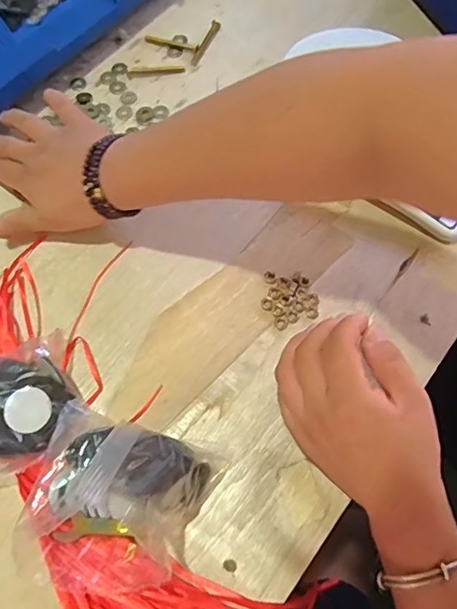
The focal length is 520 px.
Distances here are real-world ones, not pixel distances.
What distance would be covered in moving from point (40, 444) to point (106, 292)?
127 mm

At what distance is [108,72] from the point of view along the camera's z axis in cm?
51.2

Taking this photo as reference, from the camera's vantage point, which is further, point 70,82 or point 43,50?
point 70,82

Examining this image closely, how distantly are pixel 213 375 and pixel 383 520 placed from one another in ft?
0.502

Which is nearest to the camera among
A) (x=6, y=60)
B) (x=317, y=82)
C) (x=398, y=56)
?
(x=398, y=56)

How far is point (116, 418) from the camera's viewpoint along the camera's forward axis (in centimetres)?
38.1

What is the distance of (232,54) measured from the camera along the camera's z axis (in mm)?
519

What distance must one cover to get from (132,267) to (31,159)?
12.1cm

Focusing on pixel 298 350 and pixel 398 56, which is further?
pixel 298 350

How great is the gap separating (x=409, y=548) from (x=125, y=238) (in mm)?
309

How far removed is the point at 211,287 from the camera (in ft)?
1.389

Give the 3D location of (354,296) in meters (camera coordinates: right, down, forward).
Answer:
(0.102, -0.006, 0.420)

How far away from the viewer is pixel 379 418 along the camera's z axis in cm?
30.7

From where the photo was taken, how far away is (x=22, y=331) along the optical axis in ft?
1.337

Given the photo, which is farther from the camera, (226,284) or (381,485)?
(226,284)

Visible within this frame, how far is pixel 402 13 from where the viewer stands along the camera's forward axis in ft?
1.816

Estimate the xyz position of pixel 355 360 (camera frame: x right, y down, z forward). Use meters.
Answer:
(0.077, 0.034, 0.315)

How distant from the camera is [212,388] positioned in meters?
0.395

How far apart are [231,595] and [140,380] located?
15.7cm

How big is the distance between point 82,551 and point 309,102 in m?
0.302

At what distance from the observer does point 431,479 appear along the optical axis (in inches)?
12.40

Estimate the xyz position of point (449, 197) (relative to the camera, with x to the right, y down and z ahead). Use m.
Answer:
(0.107, -0.052, 0.249)

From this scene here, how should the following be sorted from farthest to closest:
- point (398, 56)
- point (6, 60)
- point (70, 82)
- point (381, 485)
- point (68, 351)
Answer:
point (70, 82), point (6, 60), point (68, 351), point (381, 485), point (398, 56)
